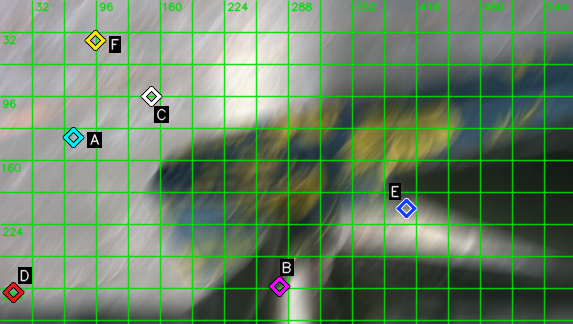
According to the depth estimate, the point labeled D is 9 inches from the camera.
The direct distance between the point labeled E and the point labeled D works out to 9 inches.
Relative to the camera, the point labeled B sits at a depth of 4 inches.
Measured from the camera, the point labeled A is 7 inches away.
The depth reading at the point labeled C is 7 inches.
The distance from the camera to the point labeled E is 7 inches.
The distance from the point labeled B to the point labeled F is 5 inches.
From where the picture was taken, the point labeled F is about 7 inches away.
